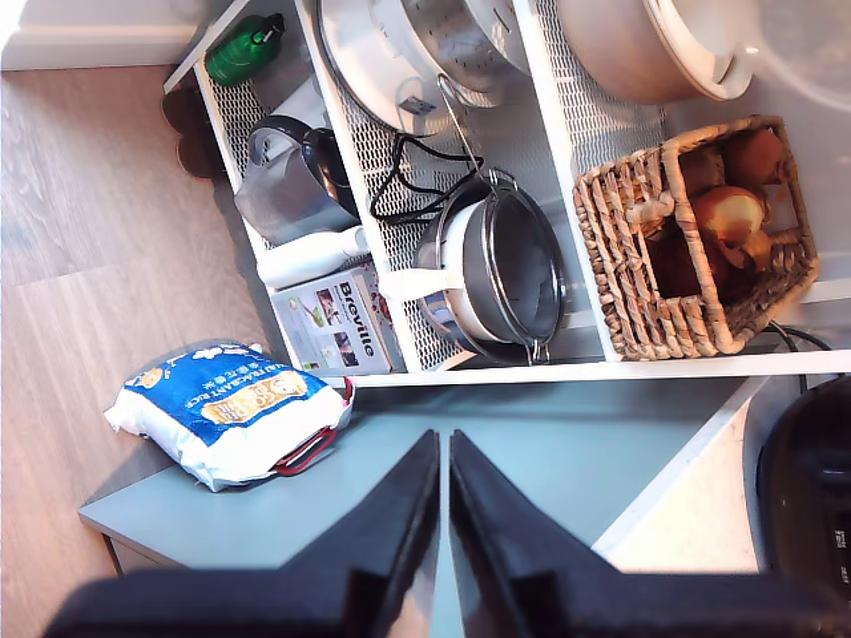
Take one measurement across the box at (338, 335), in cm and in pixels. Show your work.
True size ≈ 17.0 cm
Edges: (320, 277), (351, 373)
Apparent size = sqrt((351 - 320)^2 + (373 - 277)^2) = 101 px
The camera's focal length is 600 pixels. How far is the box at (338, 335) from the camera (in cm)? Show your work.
Depth = focal length * true size / apparent size = 600 * 17.0 / 101 = 101.0 cm
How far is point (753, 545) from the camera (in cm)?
57.1
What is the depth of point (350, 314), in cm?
96.8
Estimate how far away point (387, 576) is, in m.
0.074
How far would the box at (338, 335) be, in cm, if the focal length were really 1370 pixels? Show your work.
Depth = focal length * true size / apparent size = 1370 * 17.0 / 101 = 230.6 cm
